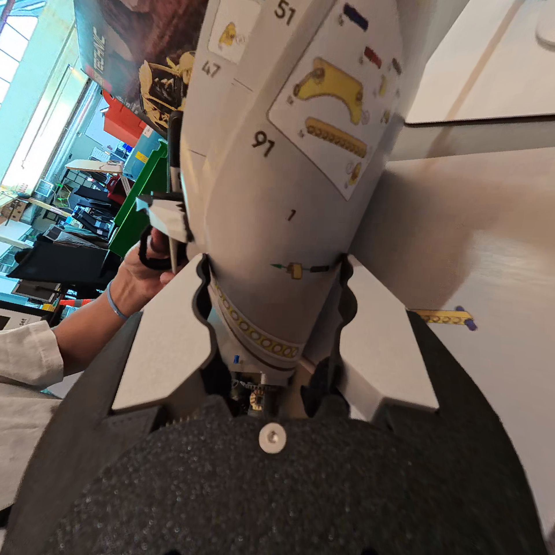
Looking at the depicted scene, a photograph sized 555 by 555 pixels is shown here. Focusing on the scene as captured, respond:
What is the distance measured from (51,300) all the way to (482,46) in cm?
359.0

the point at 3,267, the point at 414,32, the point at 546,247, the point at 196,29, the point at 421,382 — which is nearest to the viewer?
the point at 421,382

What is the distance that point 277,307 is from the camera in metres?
0.130

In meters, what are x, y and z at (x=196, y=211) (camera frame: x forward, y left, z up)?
(0.137, 0.048, 0.039)

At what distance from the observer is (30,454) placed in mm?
300

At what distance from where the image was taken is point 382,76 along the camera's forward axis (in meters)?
0.095

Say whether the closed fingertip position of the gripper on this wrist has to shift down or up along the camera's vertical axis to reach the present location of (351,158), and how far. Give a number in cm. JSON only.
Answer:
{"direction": "up", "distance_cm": 3.8}

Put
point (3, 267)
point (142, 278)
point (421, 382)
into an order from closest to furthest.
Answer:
point (421, 382)
point (142, 278)
point (3, 267)

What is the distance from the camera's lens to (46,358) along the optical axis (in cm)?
36.8

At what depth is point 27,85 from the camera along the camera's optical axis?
4356 millimetres

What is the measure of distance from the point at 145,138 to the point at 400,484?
1.427 metres

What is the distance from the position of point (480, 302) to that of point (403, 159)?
13.5 cm

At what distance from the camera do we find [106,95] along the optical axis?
109.9cm

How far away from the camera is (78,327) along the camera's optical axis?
387 millimetres

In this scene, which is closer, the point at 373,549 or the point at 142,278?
the point at 373,549

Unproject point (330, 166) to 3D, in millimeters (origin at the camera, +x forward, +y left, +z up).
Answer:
(101, -23, 48)

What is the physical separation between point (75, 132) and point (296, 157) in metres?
7.082

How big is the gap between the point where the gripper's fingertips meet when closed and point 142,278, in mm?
210

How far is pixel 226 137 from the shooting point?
9.8 cm

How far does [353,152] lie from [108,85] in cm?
52.3

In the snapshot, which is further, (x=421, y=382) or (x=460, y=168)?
(x=460, y=168)

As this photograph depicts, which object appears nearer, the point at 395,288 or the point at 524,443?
the point at 524,443

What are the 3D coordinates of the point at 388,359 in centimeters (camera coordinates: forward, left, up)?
(7.1, -3.4, -2.5)

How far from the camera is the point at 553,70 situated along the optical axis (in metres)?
0.145

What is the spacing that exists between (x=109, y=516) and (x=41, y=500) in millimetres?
17

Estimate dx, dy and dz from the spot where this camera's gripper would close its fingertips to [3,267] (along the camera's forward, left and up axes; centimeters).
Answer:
(400.1, 489.0, 15.8)

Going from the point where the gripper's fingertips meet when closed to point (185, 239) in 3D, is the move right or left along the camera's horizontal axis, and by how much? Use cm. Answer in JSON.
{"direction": "left", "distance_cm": 6.0}
